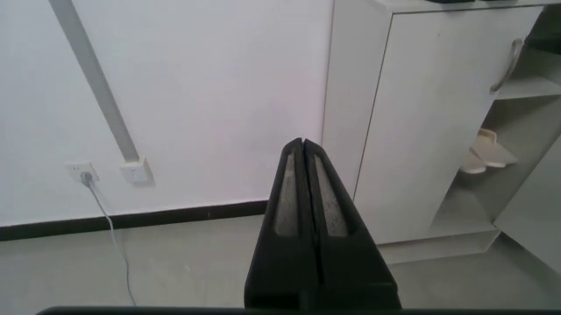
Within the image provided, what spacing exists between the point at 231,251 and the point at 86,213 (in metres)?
0.570

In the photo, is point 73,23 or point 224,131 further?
point 224,131

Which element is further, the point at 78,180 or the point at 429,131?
the point at 78,180

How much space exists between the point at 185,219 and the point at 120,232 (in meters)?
0.260

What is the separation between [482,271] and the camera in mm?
1032

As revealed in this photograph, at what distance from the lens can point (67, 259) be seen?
1.058 m

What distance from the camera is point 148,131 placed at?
2.944 ft

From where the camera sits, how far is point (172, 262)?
3.463ft

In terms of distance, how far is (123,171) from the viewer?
0.944 meters

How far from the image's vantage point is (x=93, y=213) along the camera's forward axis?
1085 millimetres

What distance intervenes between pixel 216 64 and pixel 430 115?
558 mm

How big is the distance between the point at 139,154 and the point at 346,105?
2.233 ft

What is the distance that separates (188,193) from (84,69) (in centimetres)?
53.1

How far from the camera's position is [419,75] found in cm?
53.8

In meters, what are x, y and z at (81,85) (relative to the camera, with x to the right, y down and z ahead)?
(-0.542, -0.206, 0.782)

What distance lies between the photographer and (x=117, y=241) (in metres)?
1.108

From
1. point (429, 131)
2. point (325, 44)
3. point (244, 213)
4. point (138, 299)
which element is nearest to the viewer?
point (429, 131)

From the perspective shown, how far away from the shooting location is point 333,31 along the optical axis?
74.5cm

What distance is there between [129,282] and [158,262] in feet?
0.356

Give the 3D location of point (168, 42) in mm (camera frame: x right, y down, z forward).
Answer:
(-289, -307, 744)

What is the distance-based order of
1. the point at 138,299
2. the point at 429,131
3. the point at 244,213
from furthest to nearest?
the point at 244,213
the point at 138,299
the point at 429,131

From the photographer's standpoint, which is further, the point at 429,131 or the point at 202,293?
the point at 202,293

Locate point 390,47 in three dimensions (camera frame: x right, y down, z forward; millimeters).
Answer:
(190, -193, 489)
